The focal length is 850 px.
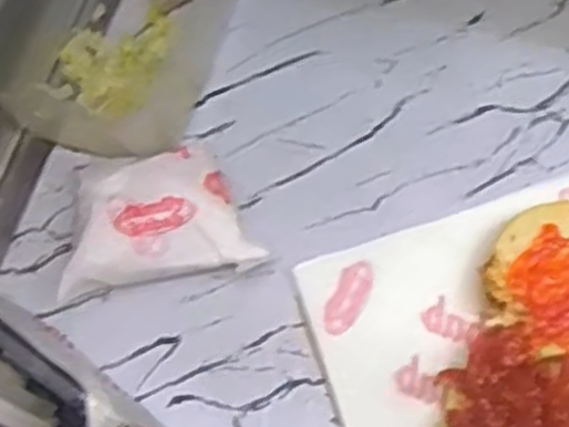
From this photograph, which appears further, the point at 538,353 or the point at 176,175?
the point at 176,175

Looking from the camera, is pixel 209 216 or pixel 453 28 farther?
pixel 453 28

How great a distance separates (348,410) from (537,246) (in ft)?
0.539

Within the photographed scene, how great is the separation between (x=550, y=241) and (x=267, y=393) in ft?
0.695

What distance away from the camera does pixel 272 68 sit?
2.128ft

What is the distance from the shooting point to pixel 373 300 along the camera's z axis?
0.572m

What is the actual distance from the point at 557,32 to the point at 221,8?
25.9 centimetres

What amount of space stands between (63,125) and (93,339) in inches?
6.37

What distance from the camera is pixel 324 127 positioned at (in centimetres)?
62.9

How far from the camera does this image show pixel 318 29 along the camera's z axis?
660mm

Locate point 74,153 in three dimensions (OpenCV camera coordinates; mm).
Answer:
(-154, -45, 641)

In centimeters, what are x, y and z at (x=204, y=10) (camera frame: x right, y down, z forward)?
(-6.2, -15.8, 66.5)

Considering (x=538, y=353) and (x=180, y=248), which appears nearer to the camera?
(x=538, y=353)

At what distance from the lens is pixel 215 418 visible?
0.563 m

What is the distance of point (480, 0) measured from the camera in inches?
25.54

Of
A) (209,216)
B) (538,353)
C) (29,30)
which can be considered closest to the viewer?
(538,353)

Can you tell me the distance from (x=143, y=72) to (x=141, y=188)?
11.5 centimetres

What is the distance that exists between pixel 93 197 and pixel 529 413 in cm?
31.4

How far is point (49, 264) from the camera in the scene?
612 mm

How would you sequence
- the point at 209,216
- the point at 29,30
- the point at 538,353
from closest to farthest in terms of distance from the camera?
the point at 538,353 < the point at 209,216 < the point at 29,30

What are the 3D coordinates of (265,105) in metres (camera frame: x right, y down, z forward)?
(-0.014, -0.081, 0.640)

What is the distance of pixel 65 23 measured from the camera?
0.663 m

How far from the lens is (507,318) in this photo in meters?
0.533
